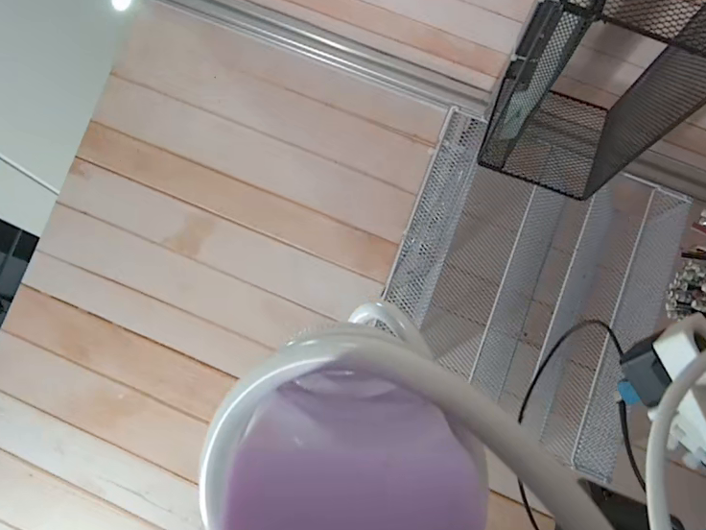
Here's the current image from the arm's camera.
From the lens, the surface at column 397, row 288 is about 78.1 cm away.
From the viewpoint of this photo, the surface at column 68, row 290 is 89.3 cm away.
In this image, the depth of the surface at column 418, row 289 is roughly 78.0 cm.
The camera's distance to the surface at column 260, row 352 comes out to 86.3 cm.
